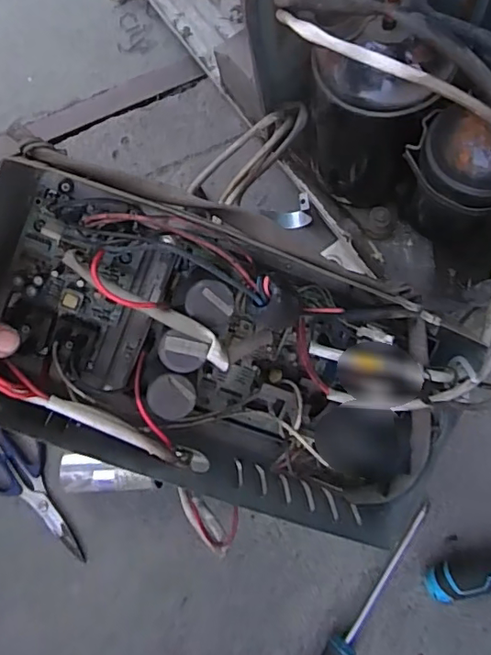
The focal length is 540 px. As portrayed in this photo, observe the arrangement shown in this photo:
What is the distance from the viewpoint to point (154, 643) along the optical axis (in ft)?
1.943

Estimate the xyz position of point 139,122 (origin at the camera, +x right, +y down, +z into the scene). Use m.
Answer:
(-0.141, -0.274, 0.677)

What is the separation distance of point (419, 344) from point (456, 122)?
16.3 centimetres

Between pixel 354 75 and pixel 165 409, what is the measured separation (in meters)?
0.287

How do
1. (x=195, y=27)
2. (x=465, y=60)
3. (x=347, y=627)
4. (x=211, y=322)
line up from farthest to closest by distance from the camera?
(x=195, y=27), (x=347, y=627), (x=211, y=322), (x=465, y=60)

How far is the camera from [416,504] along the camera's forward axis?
1.900 ft

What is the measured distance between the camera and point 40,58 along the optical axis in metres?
0.726

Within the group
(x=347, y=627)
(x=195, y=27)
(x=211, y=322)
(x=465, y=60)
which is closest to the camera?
(x=465, y=60)

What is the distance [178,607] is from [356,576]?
17.9 cm

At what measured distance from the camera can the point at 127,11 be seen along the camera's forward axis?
740mm

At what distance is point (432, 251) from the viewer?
58.7 cm

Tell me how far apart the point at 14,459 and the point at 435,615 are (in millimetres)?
458

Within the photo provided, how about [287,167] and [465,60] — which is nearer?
[465,60]

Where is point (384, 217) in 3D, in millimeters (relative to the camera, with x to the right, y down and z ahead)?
(147, -120, 566)

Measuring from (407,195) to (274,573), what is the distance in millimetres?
409

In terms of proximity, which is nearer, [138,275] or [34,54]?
[138,275]

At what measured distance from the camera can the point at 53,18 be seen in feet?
2.431

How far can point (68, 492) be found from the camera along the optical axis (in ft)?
1.998

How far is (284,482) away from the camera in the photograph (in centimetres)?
45.8

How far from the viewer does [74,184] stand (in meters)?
0.392

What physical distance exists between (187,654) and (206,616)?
0.037 m

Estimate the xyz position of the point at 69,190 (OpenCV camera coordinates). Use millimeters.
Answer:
(-133, -105, 393)

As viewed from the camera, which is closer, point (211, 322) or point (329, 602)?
point (211, 322)
